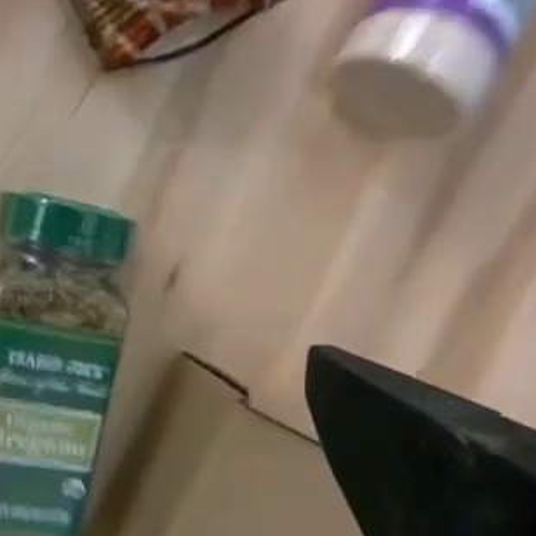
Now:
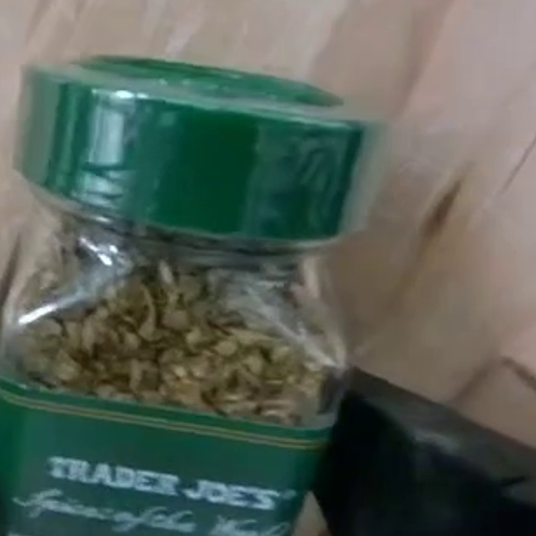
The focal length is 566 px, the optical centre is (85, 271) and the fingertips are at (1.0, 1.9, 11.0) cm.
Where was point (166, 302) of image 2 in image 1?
[58, 286]
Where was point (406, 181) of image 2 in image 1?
[155, 263]
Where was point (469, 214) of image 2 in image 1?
[183, 283]
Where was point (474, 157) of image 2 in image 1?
[183, 258]
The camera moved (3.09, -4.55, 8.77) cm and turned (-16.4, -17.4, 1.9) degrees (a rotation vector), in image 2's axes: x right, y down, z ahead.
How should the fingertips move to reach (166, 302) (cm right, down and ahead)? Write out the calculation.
Same point in image 1: (58, 286)
Lens distortion: small
Without the rotation = (58, 286) rotated by (16.4, 17.4, -1.9) degrees = (234, 115)
Shift in y = 115 - 302 = -187 px
Pixels from centre = 115 - 271 = -156 px
Depth = (focal length * move down - pixels from centre * move ahead) / shift = (566 * (-4.55) - (-156) * 8.77) / (-187) = (-2575.3 - (-1368.12)) / (-187) = -1207.18 / (-187) = 6.5 cm
Right of the camera = (x - centre x) * depth / focal length = (166 - 85) * 6.5 / 566 = 0.9 cm
Down from the camera = (y - centre y) * depth / focal length = (302 - 271) * 6.5 / 566 = 0.4 cm
Offset = (right, down, depth) - fingertips = (0.9, 0.4, 6.5) - (1.0, 1.9, 11.0) = (-0.1, -1.5, -4.5) cm
Between the fingers? no
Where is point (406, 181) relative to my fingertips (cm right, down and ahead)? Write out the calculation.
Same point in image 1: (155, 263)
Lens distortion: small
Without the rotation = (155, 263) rotated by (16.4, 17.4, -1.9) degrees = (349, 80)
Shift in y = 80 - 181 = -101 px
Pixels from centre = 80 - 271 = -191 px
Depth = (focal length * move down - pixels from centre * move ahead) / shift = (566 * (-4.55) - (-191) * 8.77) / (-101) = (-2575.3 - (-1675.07)) / (-101) = -900.23 / (-101) = 8.9 cm
Right of the camera = (x - centre x) * depth / focal length = (406 - 85) * 8.9 / 566 = 5.0 cm
Down from the camera = (y - centre y) * depth / focal length = (181 - 271) * 8.9 / 566 = -1.4 cm
Offset = (right, down, depth) - fingertips = (5.0, -1.4, 8.9) - (1.0, 1.9, 11.0) = (4.0, -3.3, -2.1) cm
Between the fingers? no
